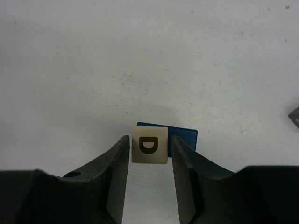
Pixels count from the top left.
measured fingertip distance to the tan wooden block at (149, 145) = 7 millimetres
